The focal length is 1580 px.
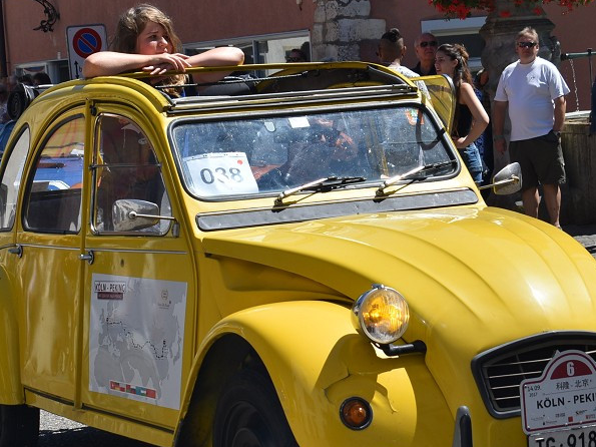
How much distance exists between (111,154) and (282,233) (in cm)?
106

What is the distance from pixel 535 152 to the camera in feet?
45.0

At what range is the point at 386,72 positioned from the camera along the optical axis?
6959 mm

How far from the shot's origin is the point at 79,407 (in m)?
6.51

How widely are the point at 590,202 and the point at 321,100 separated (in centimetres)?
1019

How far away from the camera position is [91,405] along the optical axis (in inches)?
253

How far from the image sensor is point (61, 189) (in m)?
6.95

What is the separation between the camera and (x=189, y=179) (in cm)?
610

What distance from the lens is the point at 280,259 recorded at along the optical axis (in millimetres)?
5503

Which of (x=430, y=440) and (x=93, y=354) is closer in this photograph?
(x=430, y=440)

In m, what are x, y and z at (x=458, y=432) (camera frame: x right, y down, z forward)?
(0.48, 0.63, 4.77)

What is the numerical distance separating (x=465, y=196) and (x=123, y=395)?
5.28 ft

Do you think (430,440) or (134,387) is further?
(134,387)

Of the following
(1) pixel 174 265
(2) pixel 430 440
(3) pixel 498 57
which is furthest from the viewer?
(3) pixel 498 57

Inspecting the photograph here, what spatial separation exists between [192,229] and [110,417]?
0.91 m

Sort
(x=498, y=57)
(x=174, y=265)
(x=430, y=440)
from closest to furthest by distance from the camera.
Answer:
(x=430, y=440)
(x=174, y=265)
(x=498, y=57)

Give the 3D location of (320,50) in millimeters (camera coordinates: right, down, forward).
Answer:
(297, -2332, 21392)

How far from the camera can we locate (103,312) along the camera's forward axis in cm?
638

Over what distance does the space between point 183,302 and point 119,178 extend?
0.84m

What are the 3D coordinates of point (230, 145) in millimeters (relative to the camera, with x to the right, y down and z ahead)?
(-266, -307, 6262)

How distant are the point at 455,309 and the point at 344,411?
49 cm

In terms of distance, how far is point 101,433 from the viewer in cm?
820
